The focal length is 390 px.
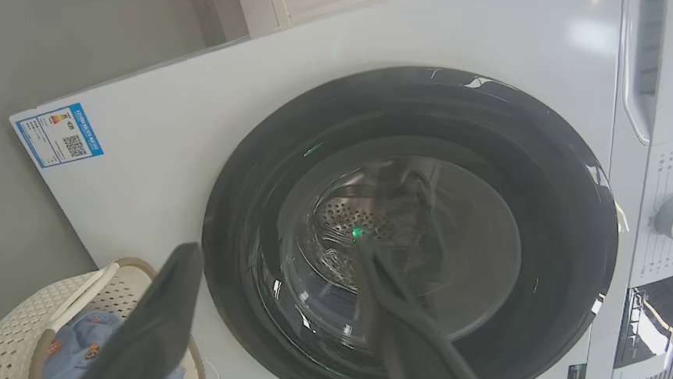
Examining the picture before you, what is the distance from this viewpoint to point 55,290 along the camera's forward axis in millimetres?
402

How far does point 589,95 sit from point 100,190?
54.8 cm

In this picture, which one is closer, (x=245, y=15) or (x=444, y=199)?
(x=444, y=199)

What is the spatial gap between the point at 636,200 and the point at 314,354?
16.40 inches

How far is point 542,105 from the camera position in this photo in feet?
1.186

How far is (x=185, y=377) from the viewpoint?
55.4cm

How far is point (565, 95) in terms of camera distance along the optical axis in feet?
1.249

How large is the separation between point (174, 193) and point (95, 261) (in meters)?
0.200

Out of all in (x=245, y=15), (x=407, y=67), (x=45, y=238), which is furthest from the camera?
(x=245, y=15)

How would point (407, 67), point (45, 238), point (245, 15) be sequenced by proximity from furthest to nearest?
point (245, 15), point (45, 238), point (407, 67)

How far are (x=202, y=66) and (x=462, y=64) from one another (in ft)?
0.833

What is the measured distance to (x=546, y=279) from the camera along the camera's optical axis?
460 mm

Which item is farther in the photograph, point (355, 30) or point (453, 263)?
point (453, 263)

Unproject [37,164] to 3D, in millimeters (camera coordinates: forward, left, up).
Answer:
(451, 386, 31)

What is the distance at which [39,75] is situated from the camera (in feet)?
1.612

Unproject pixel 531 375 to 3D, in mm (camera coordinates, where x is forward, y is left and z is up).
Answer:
(507, -238, -229)

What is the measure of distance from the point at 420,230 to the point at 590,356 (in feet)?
0.932

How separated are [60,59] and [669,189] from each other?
79.0cm

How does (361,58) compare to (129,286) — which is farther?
(129,286)

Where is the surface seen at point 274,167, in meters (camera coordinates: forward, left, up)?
(0.407, 0.067, 0.022)

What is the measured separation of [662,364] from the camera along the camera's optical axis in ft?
1.871

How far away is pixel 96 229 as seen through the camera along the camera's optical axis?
1.627ft

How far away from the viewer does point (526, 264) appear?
0.468 meters
